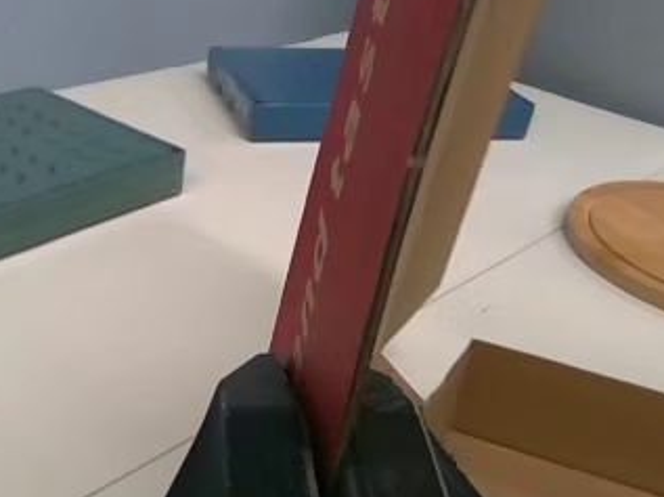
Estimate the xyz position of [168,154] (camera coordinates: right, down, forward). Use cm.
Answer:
(-10.4, -6.0, 52.1)

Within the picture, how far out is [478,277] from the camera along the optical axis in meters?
0.49

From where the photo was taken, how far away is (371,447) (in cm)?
7.0

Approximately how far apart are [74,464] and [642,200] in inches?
17.54

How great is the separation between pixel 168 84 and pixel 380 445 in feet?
2.28

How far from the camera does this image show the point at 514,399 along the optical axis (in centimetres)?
34.4

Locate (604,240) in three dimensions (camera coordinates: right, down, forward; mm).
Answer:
(167, -4, 538)

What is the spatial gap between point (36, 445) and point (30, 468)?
0.01 metres

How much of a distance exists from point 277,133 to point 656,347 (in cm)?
31.5

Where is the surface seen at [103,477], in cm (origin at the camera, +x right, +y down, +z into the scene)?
(-8.7, 8.7, 30.4)

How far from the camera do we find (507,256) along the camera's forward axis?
1.707ft

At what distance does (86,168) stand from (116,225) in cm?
3.8

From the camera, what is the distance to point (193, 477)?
0.07m

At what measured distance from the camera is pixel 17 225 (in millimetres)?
437

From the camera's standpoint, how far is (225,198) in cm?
54.2

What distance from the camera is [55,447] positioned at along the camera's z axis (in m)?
0.31

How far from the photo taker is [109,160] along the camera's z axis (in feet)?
1.64
